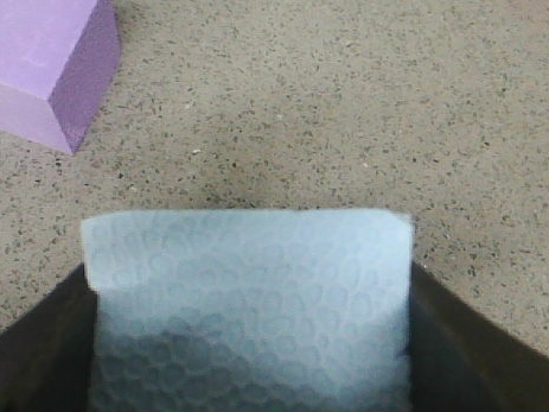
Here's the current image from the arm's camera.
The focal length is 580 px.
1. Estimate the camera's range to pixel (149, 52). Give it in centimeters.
around 29.5 centimeters
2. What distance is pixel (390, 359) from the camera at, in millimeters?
around 101 millimeters
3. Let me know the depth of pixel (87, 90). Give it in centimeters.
around 25.6 centimeters
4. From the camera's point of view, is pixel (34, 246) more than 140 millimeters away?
yes
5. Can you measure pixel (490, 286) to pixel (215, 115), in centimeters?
around 15.7 centimeters
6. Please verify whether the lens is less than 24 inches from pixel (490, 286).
yes
